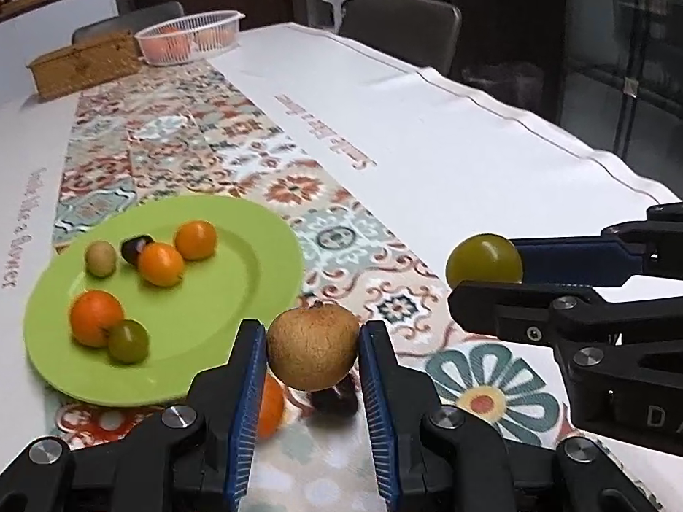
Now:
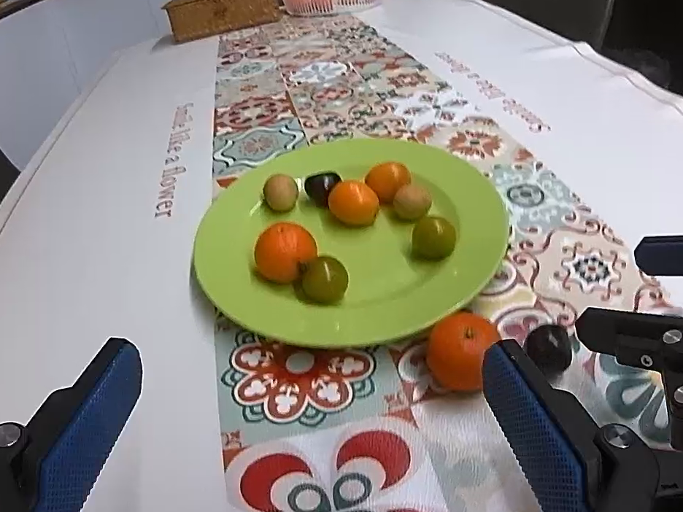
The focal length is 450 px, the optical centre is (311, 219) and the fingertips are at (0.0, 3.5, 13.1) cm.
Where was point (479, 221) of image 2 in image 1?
[276, 271]
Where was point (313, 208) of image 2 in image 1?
[130, 271]
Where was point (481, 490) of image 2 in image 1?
out of view
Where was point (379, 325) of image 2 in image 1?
[177, 381]
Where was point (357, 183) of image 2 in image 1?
[164, 245]
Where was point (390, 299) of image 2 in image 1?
[187, 355]
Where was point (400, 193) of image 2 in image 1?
[209, 250]
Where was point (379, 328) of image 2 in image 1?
[176, 384]
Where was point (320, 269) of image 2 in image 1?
[122, 333]
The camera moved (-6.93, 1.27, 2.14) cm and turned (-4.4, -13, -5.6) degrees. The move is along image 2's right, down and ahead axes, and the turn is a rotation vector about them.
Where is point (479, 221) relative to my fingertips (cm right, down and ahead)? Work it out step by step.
Match in image 1: (276, 271)
Lens distortion: too large to triangulate
Depth by eye ≈ 28.9 cm
Right of the camera ≈ 11.4 cm
Down from the camera ≈ 0.1 cm
Offset = (right, down, depth) - fingertips = (11.4, 0.1, 28.9) - (0.0, 3.5, 13.1) = (11.4, -3.4, 15.8) cm
Would the fingertips close on that exact spot? no
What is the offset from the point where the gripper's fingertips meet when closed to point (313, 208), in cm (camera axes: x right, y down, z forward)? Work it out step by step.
Match in image 1: (130, 271)
Lens distortion: too large to triangulate
Depth by eye ≈ 34.9 cm
Right of the camera = (x - centre x) * depth / focal length = (313 - 311) * 34.9 / 450 = 0.2 cm
Down from the camera = (y - centre y) * depth / focal length = (208 - 219) * 34.9 / 450 = -0.9 cm
Offset = (right, down, depth) - fingertips = (0.2, -0.9, 34.9) - (0.0, 3.5, 13.1) = (0.2, -4.4, 21.8) cm
Would the fingertips close on that exact spot? no
